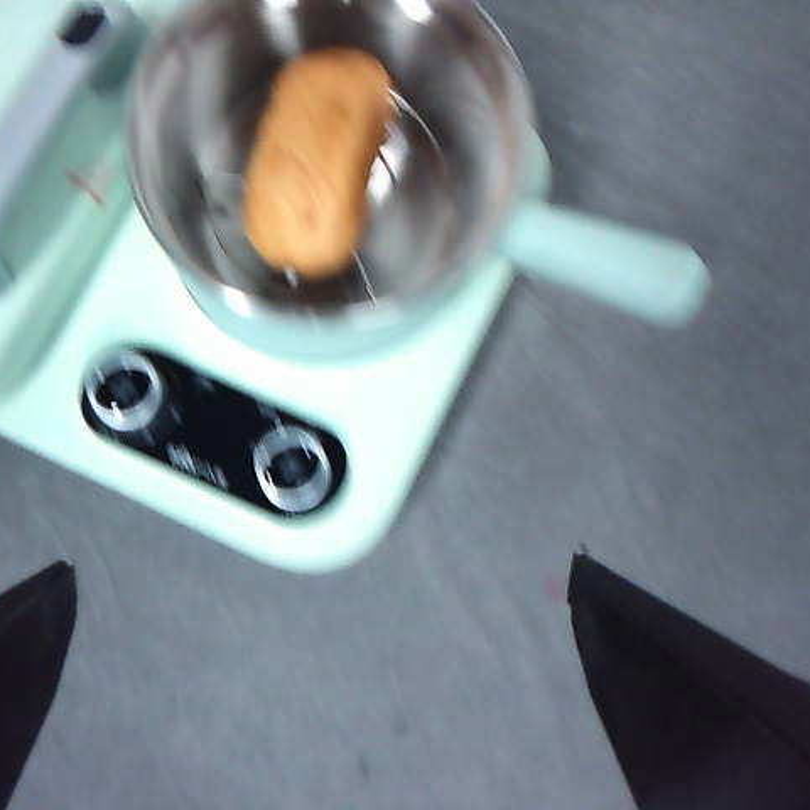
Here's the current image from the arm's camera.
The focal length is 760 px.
Operator: Move the end effector until it points at the potato at <309, 157> — how far in each direction, sideways and vertical? Report lengths in cm. Digits only. Positive means right and down.
Robot: [-0.5, -5.4]
